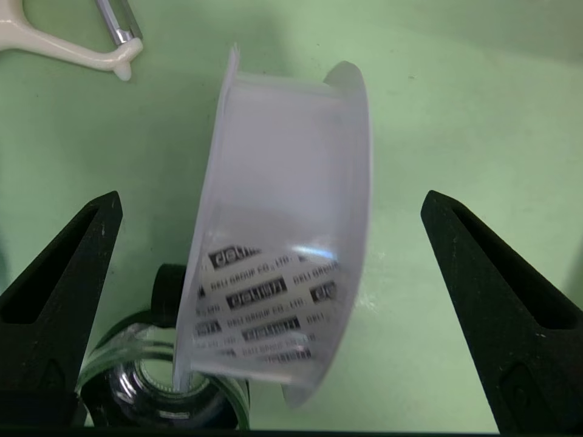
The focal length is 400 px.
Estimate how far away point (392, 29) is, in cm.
17.3
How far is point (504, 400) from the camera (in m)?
0.084
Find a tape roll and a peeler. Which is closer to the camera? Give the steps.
Tape roll: pixel (281, 212), depth ≈ 8.6 cm
Peeler: pixel (26, 36), depth ≈ 16.6 cm
Comparison: 8.6 < 16.6
Closer to the camera: tape roll
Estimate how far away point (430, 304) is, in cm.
19.8
